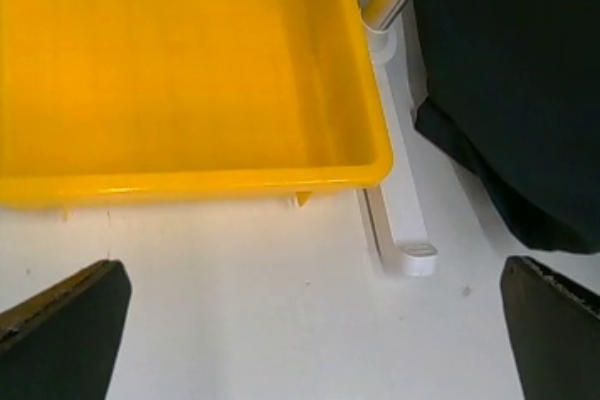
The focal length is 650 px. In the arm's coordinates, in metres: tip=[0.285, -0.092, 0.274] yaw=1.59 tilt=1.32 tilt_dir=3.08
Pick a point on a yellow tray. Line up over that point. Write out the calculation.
Yellow tray: at (163, 184)
Where the gripper would land: (181, 398)
Error right in the image: about -0.025 m
Error up in the image: about 0.105 m
Image right, in the arm's axes = (cos(yaw), sin(yaw)) = (cos(1.59), sin(1.59)) = (-0.019, 1.000)
Image up, in the arm's axes = (-sin(yaw), cos(yaw)) = (-1.000, -0.019)
Move = error right * image right + error up * image up = -0.025 * (-0.019, 1.000) + 0.105 * (-1.000, -0.019) = (-0.105, -0.027) m
Goal = tip + move = (0.285, -0.092) + (-0.105, -0.027) = (0.180, -0.119) m
Distance to move = sqrt((-0.105)^2 + (-0.027)^2) = 0.108 m
Lined up before moving (within 0.02 m)? 0.108 >= 0.02, so no
